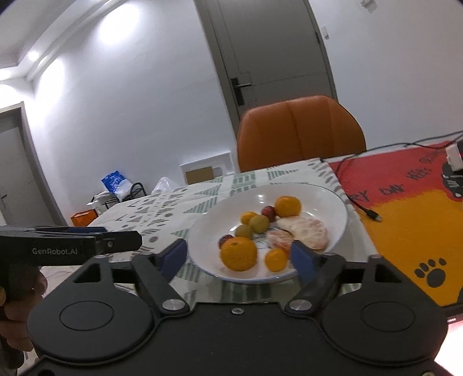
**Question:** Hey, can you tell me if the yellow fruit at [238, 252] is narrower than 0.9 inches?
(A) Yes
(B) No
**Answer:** (B) No

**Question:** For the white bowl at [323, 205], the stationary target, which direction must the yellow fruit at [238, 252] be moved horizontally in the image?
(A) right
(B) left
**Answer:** (A) right

